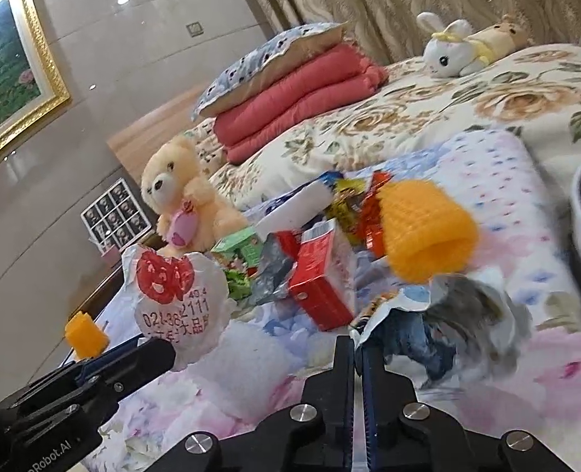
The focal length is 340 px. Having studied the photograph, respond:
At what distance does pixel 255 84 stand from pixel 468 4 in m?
1.002

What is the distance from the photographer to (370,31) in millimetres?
1468

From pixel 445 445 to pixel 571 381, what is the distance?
0.372ft

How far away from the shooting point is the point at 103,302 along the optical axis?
954 millimetres

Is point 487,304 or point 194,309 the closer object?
point 487,304

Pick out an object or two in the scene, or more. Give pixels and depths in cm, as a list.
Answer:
- shiny snack wrapper (449,327): 11.2 cm
- red carton (321,277): 22.8 cm

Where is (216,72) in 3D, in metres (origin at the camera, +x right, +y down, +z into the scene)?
(-0.442, -0.905, 1.695)

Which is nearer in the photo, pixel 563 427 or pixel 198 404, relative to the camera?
pixel 563 427

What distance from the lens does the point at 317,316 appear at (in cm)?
24.5

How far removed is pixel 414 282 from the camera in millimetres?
229

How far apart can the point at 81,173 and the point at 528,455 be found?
5.208ft

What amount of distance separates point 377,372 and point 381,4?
5.746 ft

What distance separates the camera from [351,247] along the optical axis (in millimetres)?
331

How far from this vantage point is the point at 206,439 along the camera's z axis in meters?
0.067

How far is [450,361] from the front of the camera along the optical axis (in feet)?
0.369

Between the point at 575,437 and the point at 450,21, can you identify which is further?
the point at 450,21

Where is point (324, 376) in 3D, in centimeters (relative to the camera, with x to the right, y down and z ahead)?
(0.9, 4.3, 9.6)

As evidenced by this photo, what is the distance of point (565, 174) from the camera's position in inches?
12.98
